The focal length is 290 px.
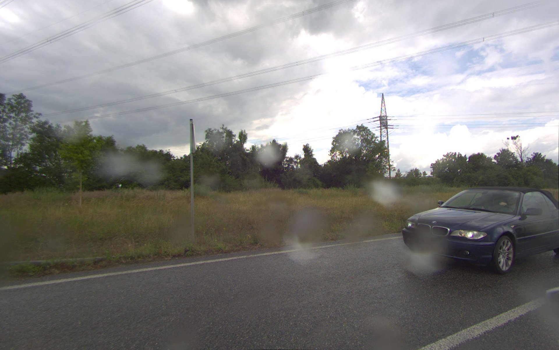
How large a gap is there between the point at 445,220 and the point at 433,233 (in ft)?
1.34

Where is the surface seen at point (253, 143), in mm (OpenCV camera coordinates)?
(-5147, -5789, 51658)

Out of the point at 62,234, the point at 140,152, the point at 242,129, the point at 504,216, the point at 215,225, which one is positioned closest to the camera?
the point at 504,216

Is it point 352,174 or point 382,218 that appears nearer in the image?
point 382,218

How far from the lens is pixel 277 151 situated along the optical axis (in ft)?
164

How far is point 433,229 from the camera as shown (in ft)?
18.9

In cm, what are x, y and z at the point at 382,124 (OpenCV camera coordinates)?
(2810, -1420, 7997)

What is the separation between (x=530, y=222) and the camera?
5266mm

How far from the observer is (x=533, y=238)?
5.27 metres

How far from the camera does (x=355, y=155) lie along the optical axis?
54.5 metres

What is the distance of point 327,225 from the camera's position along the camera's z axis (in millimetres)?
10114

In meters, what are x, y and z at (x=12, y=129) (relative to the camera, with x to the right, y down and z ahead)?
(-25.05, -4.31, 26.72)

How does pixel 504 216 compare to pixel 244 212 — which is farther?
pixel 244 212

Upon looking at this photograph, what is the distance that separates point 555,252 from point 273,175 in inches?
1825

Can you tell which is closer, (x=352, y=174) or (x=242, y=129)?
(x=242, y=129)

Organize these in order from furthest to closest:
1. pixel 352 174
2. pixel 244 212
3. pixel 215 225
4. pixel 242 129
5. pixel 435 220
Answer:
1. pixel 352 174
2. pixel 242 129
3. pixel 244 212
4. pixel 215 225
5. pixel 435 220

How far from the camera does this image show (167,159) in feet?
140

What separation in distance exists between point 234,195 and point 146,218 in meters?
13.6

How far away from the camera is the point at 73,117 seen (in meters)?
13.8

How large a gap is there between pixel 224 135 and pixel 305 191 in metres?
21.6

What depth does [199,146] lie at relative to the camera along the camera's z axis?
4867 centimetres

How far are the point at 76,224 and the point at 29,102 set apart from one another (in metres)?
27.6

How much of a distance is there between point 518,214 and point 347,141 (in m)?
50.9
